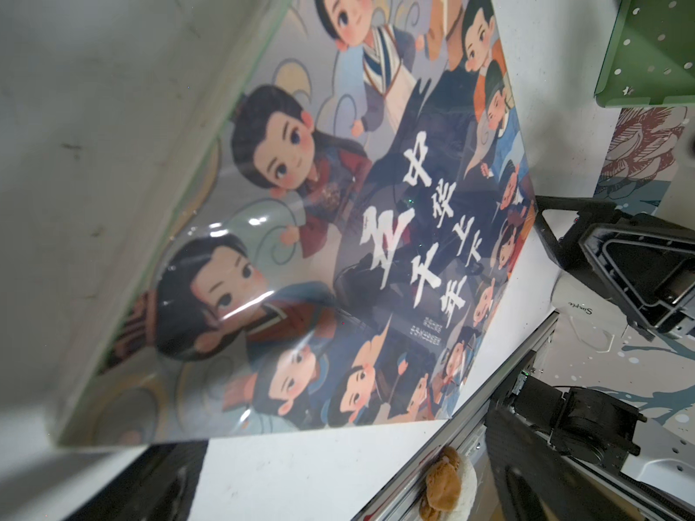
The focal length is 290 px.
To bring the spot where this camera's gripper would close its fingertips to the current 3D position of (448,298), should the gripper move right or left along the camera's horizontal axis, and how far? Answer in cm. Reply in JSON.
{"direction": "right", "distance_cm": 5.8}

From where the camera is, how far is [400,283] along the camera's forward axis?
0.12 m

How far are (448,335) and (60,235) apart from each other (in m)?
0.18

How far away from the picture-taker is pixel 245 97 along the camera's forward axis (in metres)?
0.06

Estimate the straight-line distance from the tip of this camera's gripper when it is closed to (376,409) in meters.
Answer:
0.06

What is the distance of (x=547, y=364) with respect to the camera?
0.74 metres

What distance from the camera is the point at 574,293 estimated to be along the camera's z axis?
0.54m

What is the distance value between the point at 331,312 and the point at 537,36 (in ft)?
0.82

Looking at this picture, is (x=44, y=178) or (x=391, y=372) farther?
(x=391, y=372)

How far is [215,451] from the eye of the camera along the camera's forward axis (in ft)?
0.38

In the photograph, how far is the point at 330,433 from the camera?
6.68 inches

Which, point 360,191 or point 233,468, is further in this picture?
point 233,468

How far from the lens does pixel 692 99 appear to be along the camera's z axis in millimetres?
319

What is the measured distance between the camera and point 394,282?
0.399ft

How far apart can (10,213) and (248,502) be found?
5.51 inches

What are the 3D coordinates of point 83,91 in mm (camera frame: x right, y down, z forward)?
(-57, -34, 62)

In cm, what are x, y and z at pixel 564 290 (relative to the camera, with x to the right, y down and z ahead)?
(40.3, 5.2, 54.8)

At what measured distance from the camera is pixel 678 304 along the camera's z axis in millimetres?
196

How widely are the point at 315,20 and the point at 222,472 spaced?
0.15m

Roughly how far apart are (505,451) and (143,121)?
128 millimetres

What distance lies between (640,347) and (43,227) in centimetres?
88.4

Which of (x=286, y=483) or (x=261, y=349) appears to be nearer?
(x=261, y=349)

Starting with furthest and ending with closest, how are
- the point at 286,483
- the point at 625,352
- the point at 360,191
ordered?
the point at 625,352 > the point at 286,483 > the point at 360,191

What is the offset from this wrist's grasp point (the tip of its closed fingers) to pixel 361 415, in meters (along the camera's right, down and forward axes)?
(0.007, 0.018, 0.042)

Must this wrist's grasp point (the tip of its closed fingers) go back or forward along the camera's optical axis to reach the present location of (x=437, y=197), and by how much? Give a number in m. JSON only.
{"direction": "forward", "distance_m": 0.032}

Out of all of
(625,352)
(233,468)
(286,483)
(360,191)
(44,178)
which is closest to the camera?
(44,178)

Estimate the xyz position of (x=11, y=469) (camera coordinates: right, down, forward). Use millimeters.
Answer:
(-82, 48, 73)
